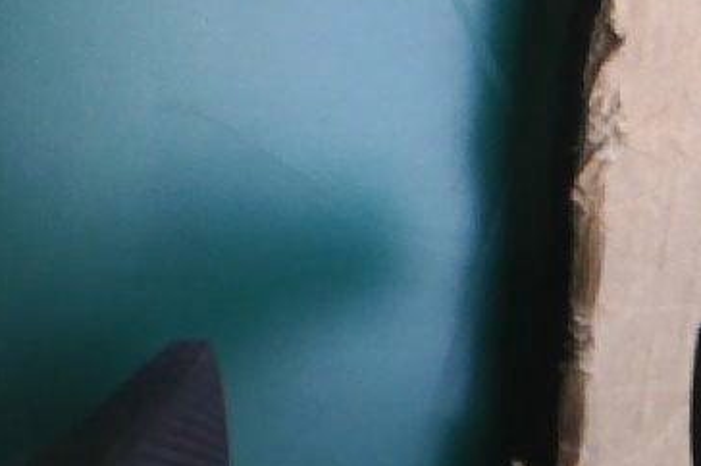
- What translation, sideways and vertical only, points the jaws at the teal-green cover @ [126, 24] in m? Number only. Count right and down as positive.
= (-0.044, -0.043)
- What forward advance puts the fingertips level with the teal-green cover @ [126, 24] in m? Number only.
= 0.024
